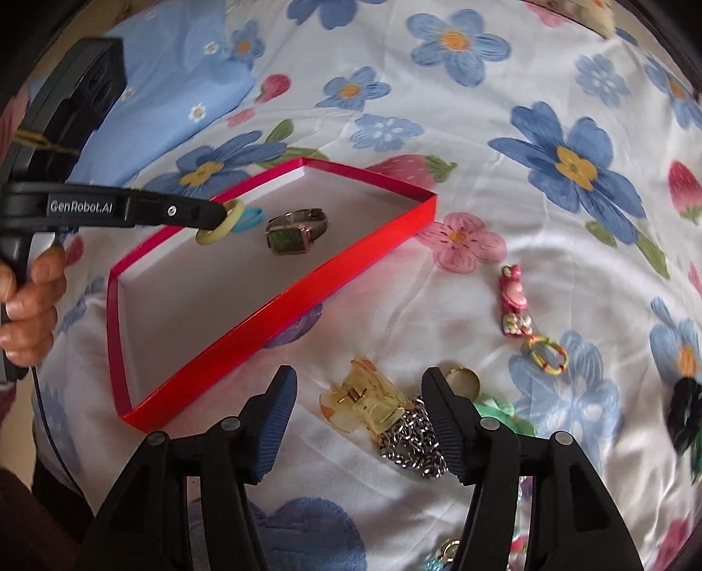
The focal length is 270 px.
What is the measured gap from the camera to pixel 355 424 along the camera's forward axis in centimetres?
13.0

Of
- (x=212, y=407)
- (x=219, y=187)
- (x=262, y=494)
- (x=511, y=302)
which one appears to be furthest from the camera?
(x=219, y=187)

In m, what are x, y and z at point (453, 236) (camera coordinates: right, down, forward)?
(0.085, -0.056, 0.222)

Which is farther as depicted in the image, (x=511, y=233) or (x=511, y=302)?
(x=511, y=233)

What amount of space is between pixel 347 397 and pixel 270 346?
0.065 metres

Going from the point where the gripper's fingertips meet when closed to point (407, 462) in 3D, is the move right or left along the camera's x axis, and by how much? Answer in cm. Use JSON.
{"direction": "right", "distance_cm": 2.5}

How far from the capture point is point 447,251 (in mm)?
212

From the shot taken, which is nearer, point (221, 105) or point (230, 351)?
point (230, 351)

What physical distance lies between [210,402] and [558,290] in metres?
0.260

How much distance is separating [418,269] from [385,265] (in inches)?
1.00

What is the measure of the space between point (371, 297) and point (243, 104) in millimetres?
687

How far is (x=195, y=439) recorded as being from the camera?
6.8cm

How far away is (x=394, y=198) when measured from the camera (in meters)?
0.249

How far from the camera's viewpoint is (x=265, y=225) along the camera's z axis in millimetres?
260

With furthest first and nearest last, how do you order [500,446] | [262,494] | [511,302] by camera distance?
1. [511,302]
2. [262,494]
3. [500,446]

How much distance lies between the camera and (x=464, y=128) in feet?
1.133

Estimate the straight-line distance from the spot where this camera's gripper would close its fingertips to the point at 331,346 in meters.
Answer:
0.038

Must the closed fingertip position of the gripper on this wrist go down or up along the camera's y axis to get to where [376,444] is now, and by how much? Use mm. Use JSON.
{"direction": "down", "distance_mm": 36}

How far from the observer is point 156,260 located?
0.823 ft

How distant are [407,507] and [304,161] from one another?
378 mm

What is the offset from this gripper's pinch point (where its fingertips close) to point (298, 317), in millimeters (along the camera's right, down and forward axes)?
(-38, -26, 42)

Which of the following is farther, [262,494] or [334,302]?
[334,302]

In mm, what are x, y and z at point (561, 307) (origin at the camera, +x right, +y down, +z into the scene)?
(158, 5, 164)

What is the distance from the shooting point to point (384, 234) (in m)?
0.188

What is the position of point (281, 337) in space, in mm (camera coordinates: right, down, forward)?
(-48, 23, 166)

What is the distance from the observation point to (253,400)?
89 mm

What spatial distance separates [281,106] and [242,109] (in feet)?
0.450
